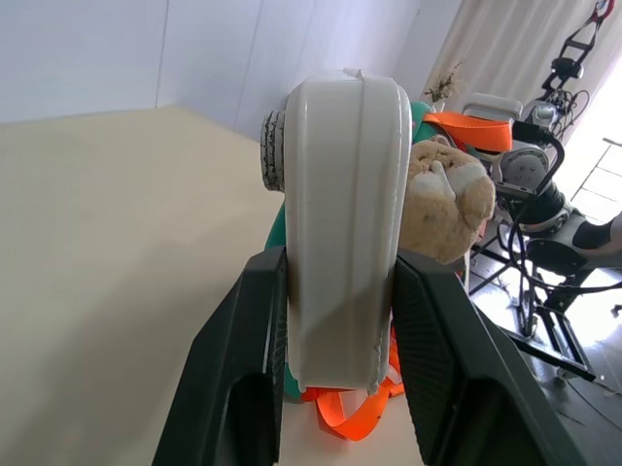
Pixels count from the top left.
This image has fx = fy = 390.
how much farther is point (433, 182) compared to the box at (342, 223)
Measure in m. Number only.
0.124
How much farther from the viewer is point (256, 28) than point (525, 372)? Measure in m. Number only.
0.909
Distance of point (381, 290) from the lens? Measure in m. Number only.
0.087
Tell which is farther away: point (449, 274) or point (530, 218).
point (530, 218)
Say the depth of point (478, 175). Measure in m. Number only.
0.209
Using depth, how far is the box at (342, 223) from point (381, 290)? Measure in m. Number only.
0.018
